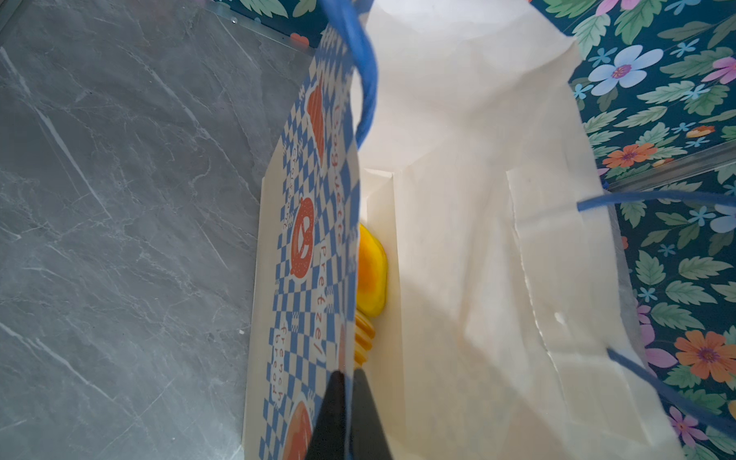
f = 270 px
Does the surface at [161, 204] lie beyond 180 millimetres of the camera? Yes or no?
Yes
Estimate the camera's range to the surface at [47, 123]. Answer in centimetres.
26.4 centimetres
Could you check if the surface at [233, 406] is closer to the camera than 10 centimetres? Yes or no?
No
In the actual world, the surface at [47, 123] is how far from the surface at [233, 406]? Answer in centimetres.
33.8 centimetres
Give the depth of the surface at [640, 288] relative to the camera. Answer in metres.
0.690 metres
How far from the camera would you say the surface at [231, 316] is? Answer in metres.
0.293 metres
